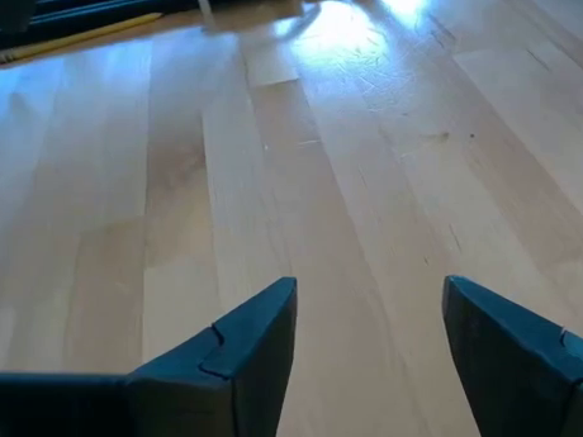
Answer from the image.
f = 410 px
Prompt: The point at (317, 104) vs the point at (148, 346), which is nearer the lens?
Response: The point at (148, 346).

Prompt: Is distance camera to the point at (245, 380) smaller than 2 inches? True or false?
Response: False.

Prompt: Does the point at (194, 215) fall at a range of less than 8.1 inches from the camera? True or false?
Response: False.

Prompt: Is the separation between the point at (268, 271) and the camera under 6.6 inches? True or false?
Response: False.

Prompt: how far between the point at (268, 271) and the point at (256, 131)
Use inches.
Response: 5.6 inches.

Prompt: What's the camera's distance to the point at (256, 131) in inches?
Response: 14.0 inches.

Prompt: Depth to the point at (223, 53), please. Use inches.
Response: 17.3 inches.

